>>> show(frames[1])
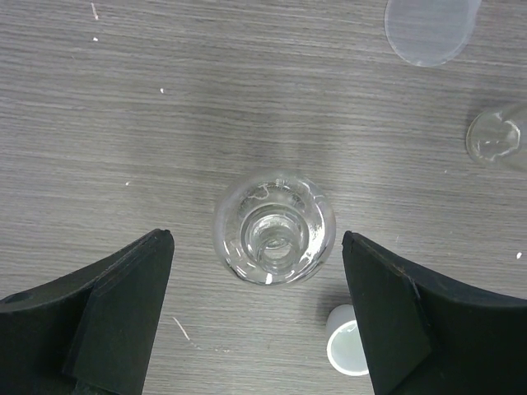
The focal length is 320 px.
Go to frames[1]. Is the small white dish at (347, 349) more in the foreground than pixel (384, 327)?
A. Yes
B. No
B.
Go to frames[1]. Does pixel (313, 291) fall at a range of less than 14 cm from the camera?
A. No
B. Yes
A.
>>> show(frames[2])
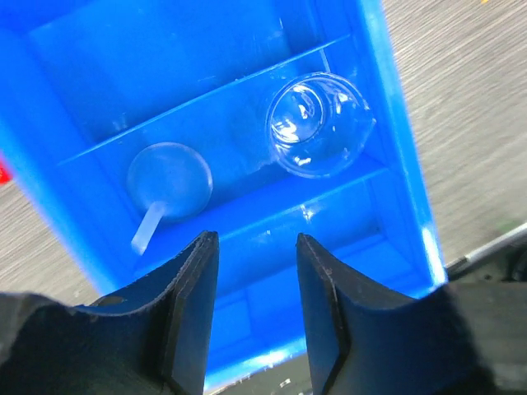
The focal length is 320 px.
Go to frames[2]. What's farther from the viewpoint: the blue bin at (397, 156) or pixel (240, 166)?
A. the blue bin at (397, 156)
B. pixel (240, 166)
B.
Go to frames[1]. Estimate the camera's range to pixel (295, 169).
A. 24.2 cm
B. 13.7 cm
A.
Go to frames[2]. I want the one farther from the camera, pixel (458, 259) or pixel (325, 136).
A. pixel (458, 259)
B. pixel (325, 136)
A.
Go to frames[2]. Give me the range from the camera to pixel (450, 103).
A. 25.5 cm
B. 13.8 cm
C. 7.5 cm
A.
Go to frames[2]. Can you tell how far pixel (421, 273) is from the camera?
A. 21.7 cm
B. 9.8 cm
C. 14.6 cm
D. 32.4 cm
A.
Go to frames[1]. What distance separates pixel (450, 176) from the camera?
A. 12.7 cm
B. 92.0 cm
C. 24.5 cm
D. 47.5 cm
C.
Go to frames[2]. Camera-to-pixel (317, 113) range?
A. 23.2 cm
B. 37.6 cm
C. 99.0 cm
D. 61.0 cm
A.
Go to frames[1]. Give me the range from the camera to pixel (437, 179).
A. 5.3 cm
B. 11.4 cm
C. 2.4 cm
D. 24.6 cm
D.
